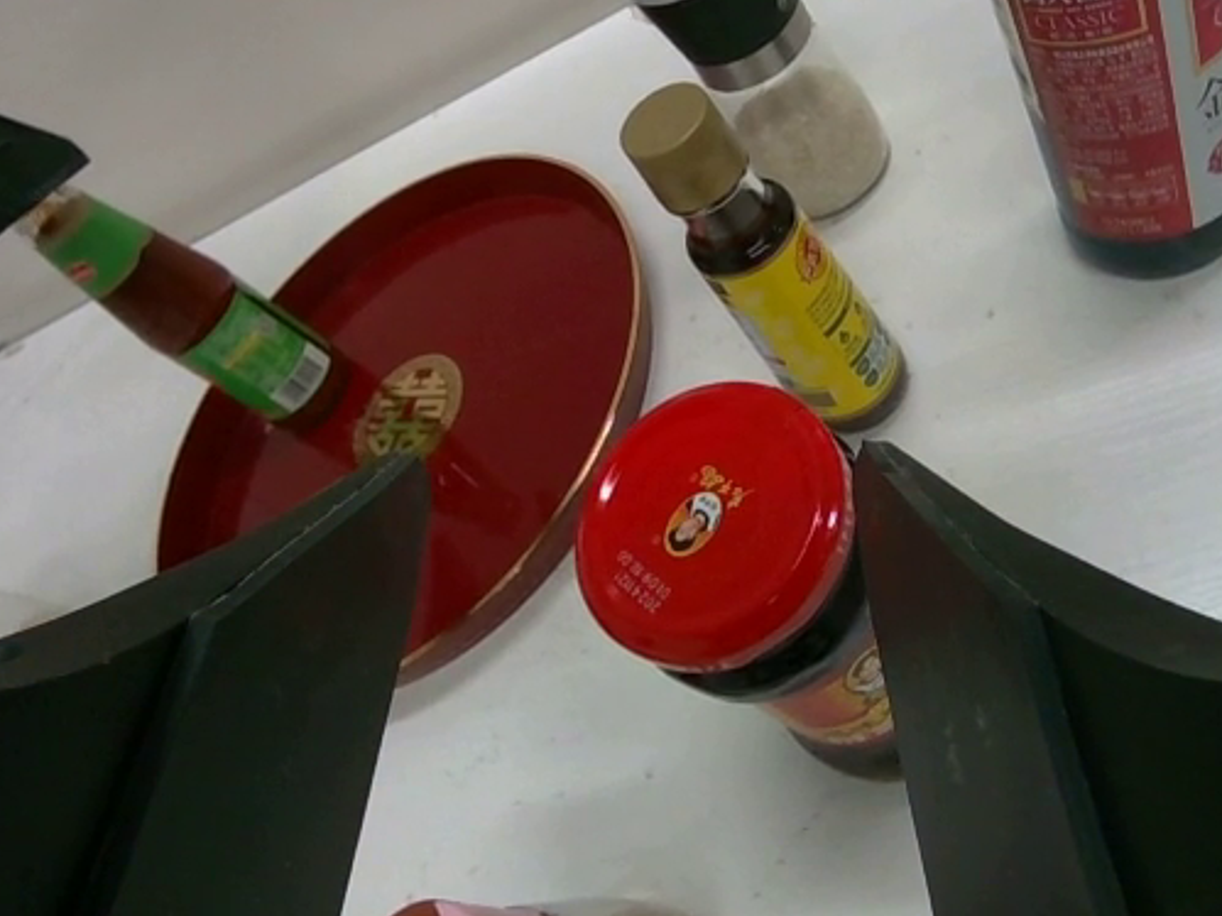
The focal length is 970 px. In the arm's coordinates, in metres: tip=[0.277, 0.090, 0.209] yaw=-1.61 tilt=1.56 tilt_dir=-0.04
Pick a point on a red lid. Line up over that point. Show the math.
Red lid: pixel (718, 513)
Where the gripper would land: (799, 609)
Offset right in the image ≈ -0.015 m
Offset up in the image ≈ 0.023 m
Image right, in the arm's axes = (cos(yaw), sin(yaw)) = (cos(-1.61), sin(-1.61)) = (-0.039, -0.999)
Image up, in the arm's axes = (-sin(yaw), cos(yaw)) = (0.999, -0.039)
Move = offset right × image right + offset up × image up = -0.015 × (-0.039, -0.999) + 0.023 × (0.999, -0.039) = (0.024, 0.014) m
Target = tip + move = (0.277, 0.090) + (0.024, 0.014) = (0.301, 0.104) m
Distance to move = √(0.024² + 0.014²) = 0.028 m
Lined up already (within 0.02 m)? 0.028 ≥ 0.02, so no
